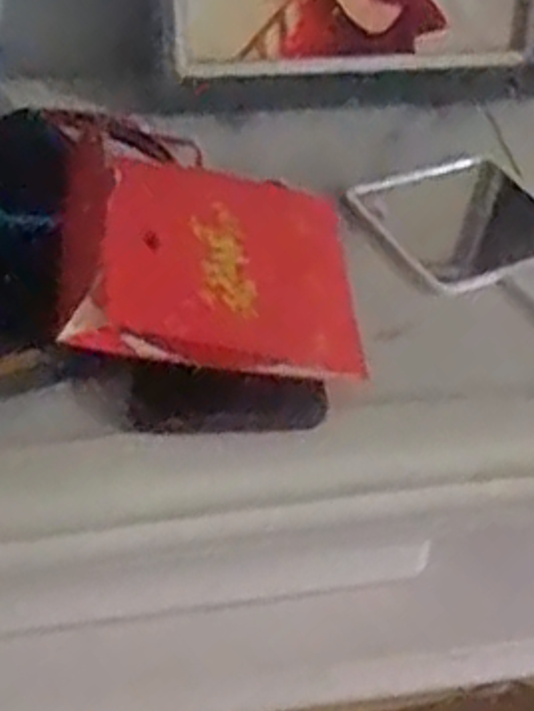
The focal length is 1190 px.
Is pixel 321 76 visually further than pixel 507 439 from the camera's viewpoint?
Yes

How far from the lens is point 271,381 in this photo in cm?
47.5

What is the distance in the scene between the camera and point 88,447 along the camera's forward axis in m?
0.460

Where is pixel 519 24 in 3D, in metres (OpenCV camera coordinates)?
(0.136, -0.178, 0.653)

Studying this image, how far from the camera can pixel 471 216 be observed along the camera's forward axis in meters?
0.742

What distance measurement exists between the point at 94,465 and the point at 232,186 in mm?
167

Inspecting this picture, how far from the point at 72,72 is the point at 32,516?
0.272m

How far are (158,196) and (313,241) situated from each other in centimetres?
7.2

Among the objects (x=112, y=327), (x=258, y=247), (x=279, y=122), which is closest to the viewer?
(x=112, y=327)

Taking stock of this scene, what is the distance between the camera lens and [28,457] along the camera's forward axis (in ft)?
1.501

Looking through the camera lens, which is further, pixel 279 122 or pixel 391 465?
pixel 279 122

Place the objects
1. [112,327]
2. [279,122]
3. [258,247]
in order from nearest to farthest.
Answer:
1. [112,327]
2. [258,247]
3. [279,122]

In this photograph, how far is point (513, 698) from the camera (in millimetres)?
631

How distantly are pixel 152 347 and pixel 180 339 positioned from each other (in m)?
0.013

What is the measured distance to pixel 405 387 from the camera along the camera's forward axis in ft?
1.611

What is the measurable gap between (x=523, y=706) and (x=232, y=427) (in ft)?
0.888

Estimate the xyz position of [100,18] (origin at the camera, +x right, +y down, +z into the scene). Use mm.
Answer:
(-84, -169, 617)

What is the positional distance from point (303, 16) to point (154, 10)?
8.0 centimetres

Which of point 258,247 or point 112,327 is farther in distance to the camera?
point 258,247

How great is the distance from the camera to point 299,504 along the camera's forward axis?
1.518 ft

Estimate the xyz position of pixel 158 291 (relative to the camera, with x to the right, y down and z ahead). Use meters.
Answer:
(-0.044, -0.025, 0.484)

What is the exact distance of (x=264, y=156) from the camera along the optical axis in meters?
0.624

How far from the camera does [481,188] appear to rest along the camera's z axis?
73.8 cm
